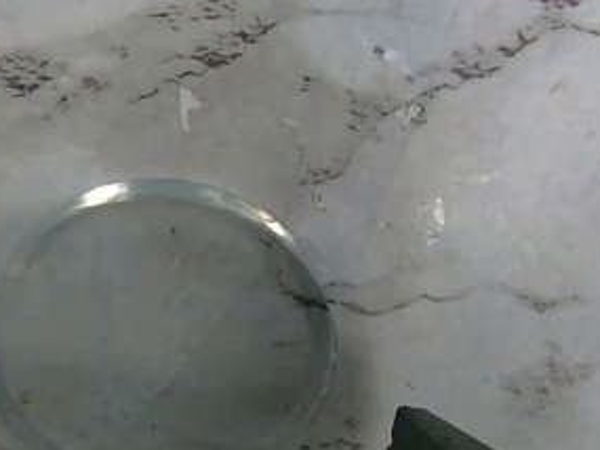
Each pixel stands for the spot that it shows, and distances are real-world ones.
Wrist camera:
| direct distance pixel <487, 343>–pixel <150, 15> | 8.5 cm. |
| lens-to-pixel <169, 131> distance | 13.6 cm. |
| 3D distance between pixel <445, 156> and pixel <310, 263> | 2.9 cm. |
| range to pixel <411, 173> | 14.5 cm. |
